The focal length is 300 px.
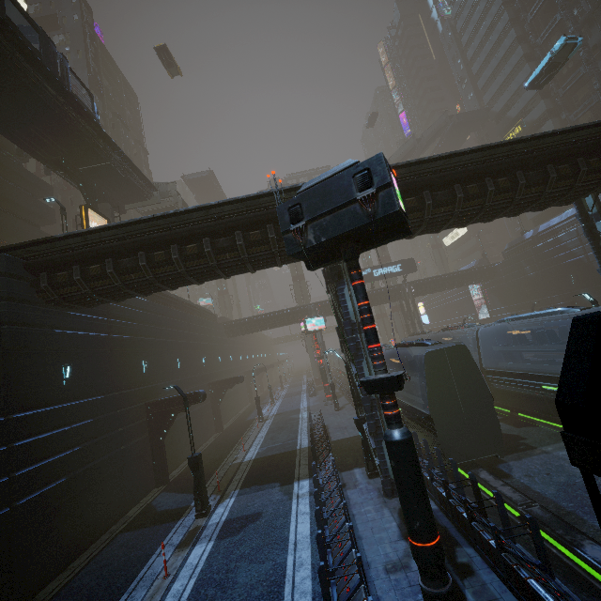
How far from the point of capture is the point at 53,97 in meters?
17.7

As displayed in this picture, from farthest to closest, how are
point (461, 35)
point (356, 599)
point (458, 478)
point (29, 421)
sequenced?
point (461, 35), point (29, 421), point (458, 478), point (356, 599)

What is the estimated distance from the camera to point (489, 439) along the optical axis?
1258 centimetres

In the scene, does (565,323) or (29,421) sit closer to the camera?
(29,421)

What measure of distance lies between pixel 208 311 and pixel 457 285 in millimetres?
34491

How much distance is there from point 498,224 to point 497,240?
368 cm

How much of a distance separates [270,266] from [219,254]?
9.25 ft

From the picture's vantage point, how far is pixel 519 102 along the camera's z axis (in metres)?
44.0

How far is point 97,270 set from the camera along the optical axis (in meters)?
12.2

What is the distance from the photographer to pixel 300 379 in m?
67.9

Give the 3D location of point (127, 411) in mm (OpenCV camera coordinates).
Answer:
(-9603, 6168, 16656)

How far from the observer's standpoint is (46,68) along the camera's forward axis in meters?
16.6

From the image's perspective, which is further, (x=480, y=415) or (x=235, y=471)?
(x=235, y=471)

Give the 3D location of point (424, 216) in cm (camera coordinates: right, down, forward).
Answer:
(528, -357, 1275)

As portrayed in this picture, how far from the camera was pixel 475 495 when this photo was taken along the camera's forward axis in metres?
8.88

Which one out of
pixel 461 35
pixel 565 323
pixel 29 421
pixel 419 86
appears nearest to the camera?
pixel 29 421

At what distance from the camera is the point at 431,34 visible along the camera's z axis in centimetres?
7000

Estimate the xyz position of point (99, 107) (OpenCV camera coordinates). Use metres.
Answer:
(-27.46, -26.31, 40.97)

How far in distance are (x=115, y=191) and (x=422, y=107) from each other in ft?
245

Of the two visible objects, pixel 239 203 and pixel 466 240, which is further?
pixel 466 240

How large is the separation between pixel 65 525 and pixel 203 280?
36.1 ft

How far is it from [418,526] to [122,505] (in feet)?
51.9

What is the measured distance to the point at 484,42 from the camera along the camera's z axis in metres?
48.5
